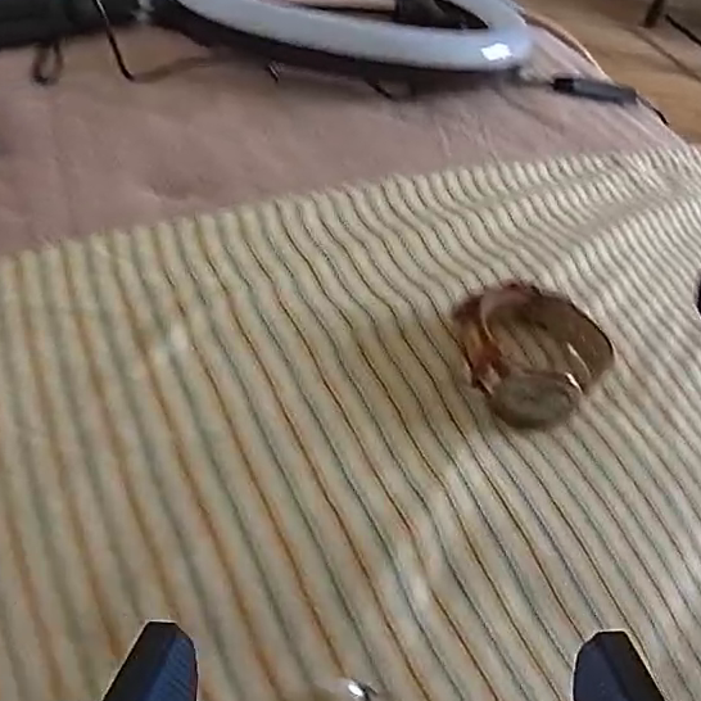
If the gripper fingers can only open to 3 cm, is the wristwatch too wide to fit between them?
Yes.
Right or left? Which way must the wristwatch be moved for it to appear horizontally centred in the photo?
Left.
